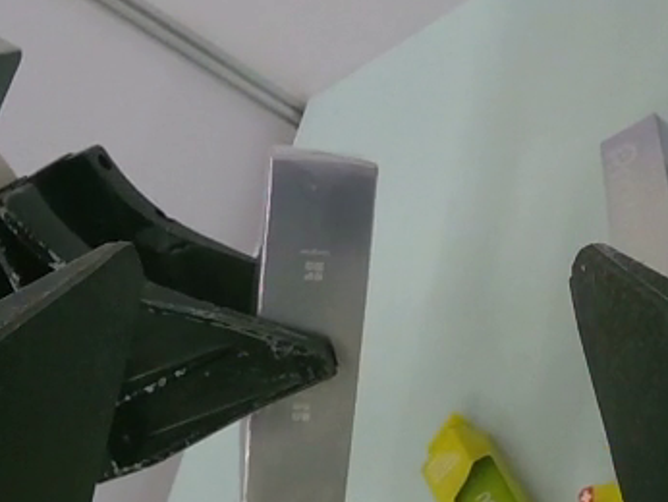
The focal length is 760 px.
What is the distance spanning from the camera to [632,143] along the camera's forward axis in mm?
472

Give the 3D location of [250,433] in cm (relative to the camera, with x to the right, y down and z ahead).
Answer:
(-2.7, 6.3, 25.8)

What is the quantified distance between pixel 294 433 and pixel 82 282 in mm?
154

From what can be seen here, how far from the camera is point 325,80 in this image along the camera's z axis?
1.025 meters

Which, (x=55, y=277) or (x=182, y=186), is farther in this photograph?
(x=182, y=186)

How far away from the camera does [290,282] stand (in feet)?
0.822

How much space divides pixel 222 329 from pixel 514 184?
423 mm

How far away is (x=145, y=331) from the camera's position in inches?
9.50

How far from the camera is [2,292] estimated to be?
0.787 ft

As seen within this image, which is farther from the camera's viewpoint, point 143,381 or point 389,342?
point 389,342

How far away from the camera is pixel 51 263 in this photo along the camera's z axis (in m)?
0.229

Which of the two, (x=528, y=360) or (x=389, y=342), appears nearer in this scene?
(x=528, y=360)

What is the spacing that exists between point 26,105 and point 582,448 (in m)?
0.783

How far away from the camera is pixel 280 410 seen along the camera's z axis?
256mm

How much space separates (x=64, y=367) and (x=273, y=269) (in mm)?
139

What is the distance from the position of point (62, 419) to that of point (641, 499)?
0.289ft

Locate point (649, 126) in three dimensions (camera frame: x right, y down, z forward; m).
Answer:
(0.209, -0.079, 0.464)

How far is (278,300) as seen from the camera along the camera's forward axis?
0.251 meters

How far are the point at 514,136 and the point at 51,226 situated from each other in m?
0.485

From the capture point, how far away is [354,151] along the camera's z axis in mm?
902

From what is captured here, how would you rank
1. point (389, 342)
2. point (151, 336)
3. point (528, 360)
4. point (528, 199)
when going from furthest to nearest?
1. point (389, 342)
2. point (528, 199)
3. point (528, 360)
4. point (151, 336)

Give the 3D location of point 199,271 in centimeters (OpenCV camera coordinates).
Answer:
(-5.1, 0.9, 29.4)

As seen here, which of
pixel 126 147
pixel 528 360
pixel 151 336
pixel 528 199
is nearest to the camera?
pixel 151 336
